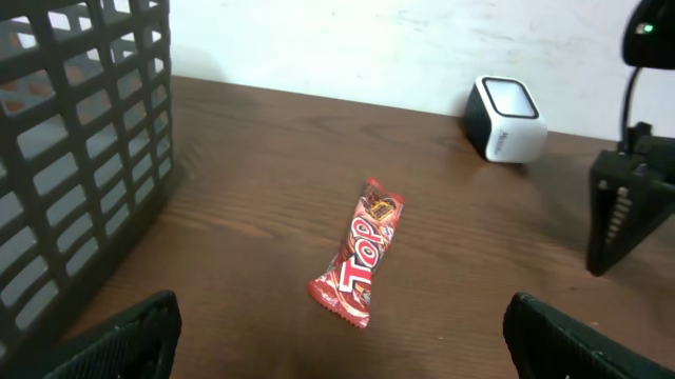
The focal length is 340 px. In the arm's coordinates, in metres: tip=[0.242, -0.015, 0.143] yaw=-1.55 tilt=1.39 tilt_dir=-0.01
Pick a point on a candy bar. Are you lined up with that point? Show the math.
Candy bar: at (359, 264)
Going straight down, the gripper lands: below the image
Error right in the image ≈ 0.037 m
Error up in the image ≈ 0.133 m
Image right, in the arm's axes = (cos(yaw), sin(yaw)) = (cos(-1.55), sin(-1.55)) = (0.021, -1.000)
Image up, in the arm's axes = (-sin(yaw), cos(yaw)) = (1.000, 0.021)
Move = error right × image right + error up × image up = 0.037 × (0.021, -1.000) + 0.133 × (1.000, 0.021) = (0.134, -0.034) m
Target = tip + move = (0.242, -0.015) + (0.134, -0.034) = (0.376, -0.049) m
Length of the move = √(0.134² + (-0.034)²) = 0.138 m
Lined up (within 0.02 m)? 0.138 ≥ 0.02, so no
